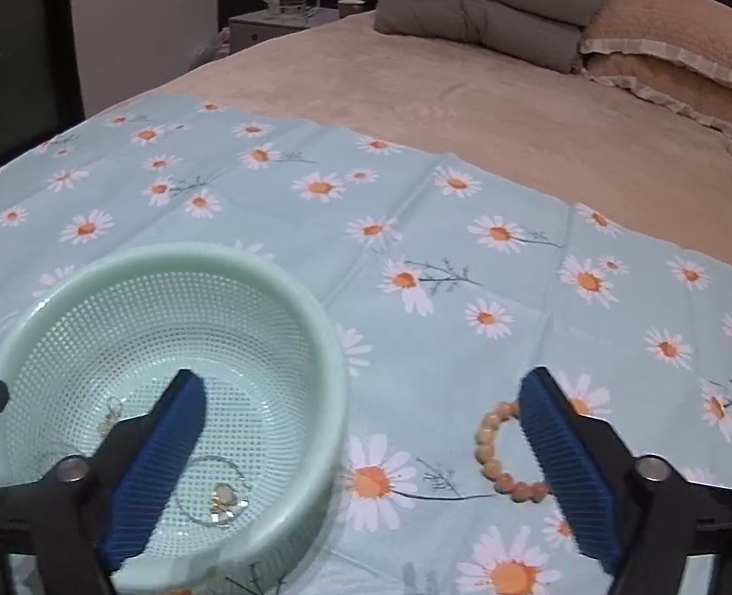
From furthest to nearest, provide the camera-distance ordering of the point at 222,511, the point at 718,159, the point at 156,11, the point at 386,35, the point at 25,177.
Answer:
the point at 156,11 > the point at 386,35 > the point at 718,159 > the point at 25,177 > the point at 222,511

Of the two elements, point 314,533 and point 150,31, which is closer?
point 314,533

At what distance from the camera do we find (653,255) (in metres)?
0.45

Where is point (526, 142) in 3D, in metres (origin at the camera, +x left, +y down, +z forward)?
(-0.241, -0.227, 0.637)

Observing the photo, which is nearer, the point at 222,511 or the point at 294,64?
the point at 222,511

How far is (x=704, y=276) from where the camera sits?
0.43 metres

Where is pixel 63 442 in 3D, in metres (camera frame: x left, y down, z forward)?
(0.191, 0.098, 0.240)

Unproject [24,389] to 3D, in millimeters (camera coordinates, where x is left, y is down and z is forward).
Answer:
(200, 60, 216)

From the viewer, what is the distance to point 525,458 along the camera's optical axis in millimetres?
277

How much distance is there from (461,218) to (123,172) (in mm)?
399

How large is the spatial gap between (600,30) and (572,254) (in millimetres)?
947

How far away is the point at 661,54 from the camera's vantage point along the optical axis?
90.5 centimetres

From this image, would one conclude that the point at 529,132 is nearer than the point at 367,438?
No

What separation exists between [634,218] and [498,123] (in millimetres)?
282

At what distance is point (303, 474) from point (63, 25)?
70.95 inches

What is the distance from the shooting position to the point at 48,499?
66 millimetres

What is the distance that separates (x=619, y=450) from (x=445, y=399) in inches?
8.80

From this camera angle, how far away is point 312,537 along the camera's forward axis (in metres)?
0.23

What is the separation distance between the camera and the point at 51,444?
230 millimetres

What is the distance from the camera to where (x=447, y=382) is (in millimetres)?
313

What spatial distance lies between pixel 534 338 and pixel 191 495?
0.881ft

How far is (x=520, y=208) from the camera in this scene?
48.7 cm

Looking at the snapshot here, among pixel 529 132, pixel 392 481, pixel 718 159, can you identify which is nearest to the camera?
pixel 392 481
